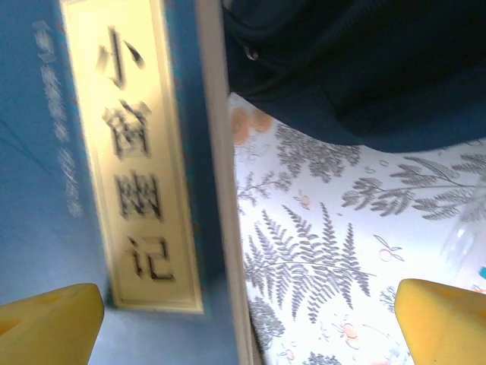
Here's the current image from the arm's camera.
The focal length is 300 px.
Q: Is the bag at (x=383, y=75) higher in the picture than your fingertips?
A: yes
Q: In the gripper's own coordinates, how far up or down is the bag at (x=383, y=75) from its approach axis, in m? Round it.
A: 0.06m up
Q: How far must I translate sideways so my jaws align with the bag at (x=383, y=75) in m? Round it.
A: 0.05m to the right
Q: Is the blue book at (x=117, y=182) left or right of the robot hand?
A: left
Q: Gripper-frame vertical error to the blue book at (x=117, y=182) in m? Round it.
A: 0.03m up
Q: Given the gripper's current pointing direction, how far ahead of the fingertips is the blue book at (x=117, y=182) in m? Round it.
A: 0.01m
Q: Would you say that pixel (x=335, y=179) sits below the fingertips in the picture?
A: no
